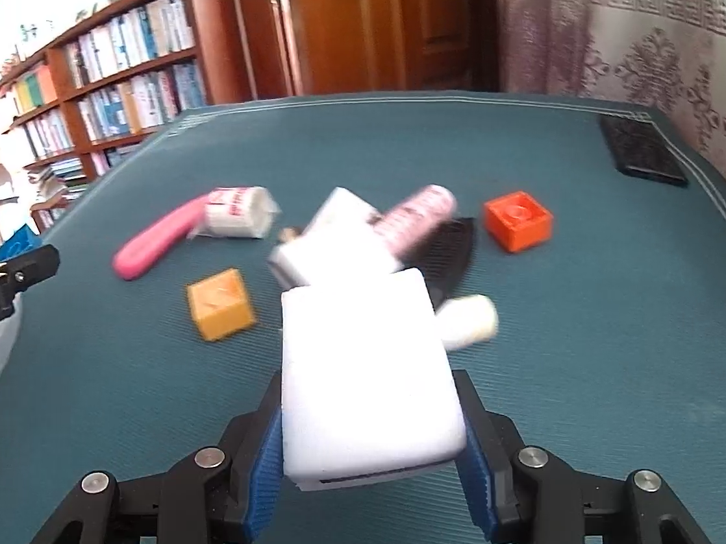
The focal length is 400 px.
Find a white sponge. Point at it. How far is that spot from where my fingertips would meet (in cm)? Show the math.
Where the fingertips would meet: at (370, 388), depth: about 12.9 cm
White sponge: at (371, 403), depth: about 9.6 cm
Ahead = object depth - fingertip depth = 9.6 - 12.9 = -3.3 cm
Right of the fingertips: about 0.0 cm
Down from the fingertips: about -0.5 cm
Distance = sqrt(ahead^2 + right^2 + down^2) = sqrt((-3.3)^2 + 0.0^2 + (-0.5)^2) = 3.3 cm
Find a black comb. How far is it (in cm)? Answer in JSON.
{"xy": [443, 257], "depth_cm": 22.6}
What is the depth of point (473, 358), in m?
0.19
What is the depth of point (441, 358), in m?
0.10
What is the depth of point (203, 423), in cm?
17.9
